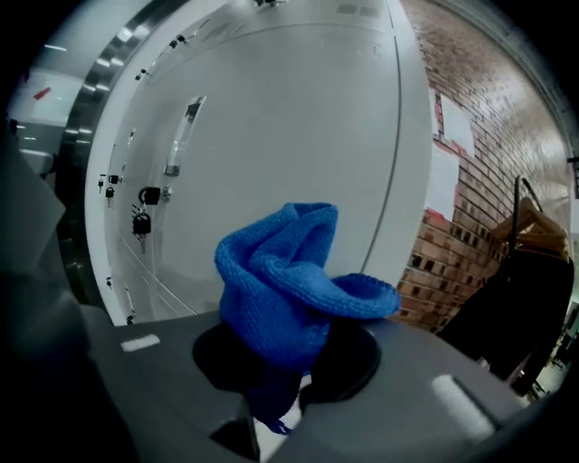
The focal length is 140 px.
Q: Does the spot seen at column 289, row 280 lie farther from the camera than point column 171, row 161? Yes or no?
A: no
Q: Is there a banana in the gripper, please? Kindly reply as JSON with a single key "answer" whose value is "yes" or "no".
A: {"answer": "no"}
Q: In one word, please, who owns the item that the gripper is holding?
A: Unknown
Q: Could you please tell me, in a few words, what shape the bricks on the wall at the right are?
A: Small rectangles
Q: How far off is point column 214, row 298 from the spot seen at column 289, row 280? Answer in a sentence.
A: The distance from the spot seen at column 289, row 280 to point column 214, row 298 is 124 mm.
